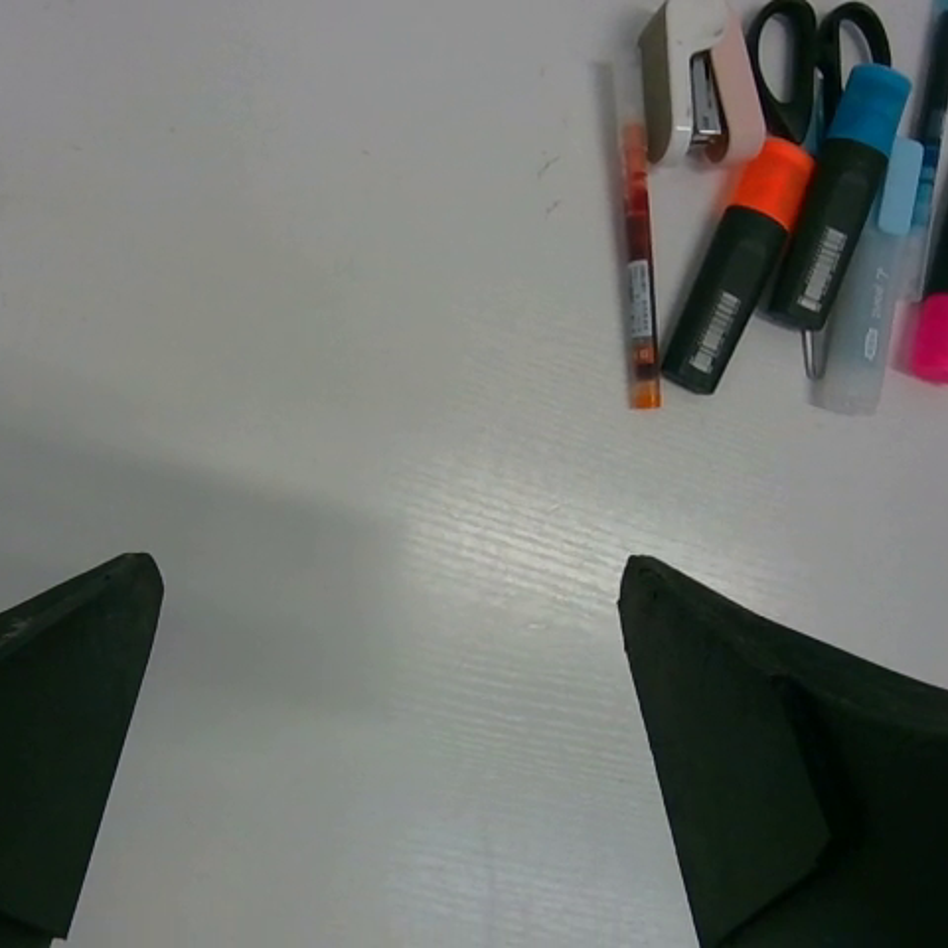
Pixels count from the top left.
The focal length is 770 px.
Right or left — which way should the gripper go to line up with the pen at <927, 133>? Answer in JSON.
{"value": "right"}
Which side of the image would the orange cap at <777, 176> move toward on its way to the pen at <927, 133>, the left or the right? Answer in JSON.
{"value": "right"}
Quick check: is the blue cap at <869, 113> to the right of the end effector? Answer in JSON.
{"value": true}
Would the fingertips overshoot the level of the orange cap at <777, 176> were the gripper moved 3.8 inches forward along its axis? Answer in JSON.
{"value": false}
